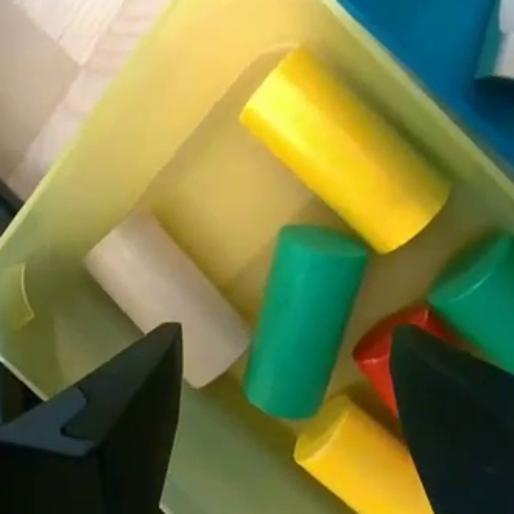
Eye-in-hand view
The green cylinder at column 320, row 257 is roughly three centimetres across.
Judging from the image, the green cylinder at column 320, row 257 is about seven centimetres long.
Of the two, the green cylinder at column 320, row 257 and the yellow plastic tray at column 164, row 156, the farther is the yellow plastic tray.
